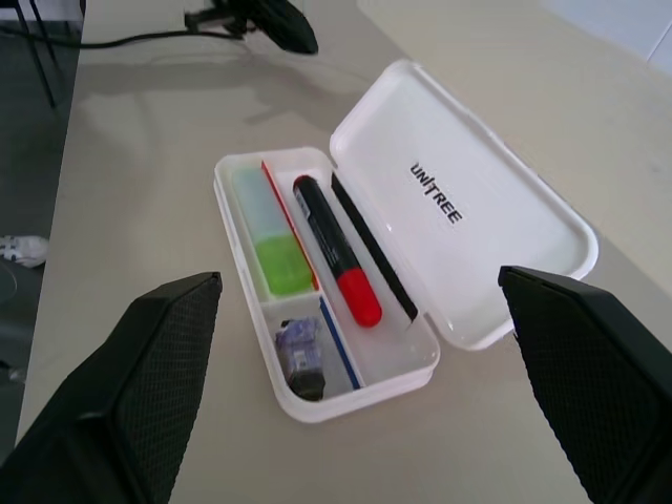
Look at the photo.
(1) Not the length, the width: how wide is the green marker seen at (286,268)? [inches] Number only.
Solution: 1.1
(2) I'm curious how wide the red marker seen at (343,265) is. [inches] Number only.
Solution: 0.7
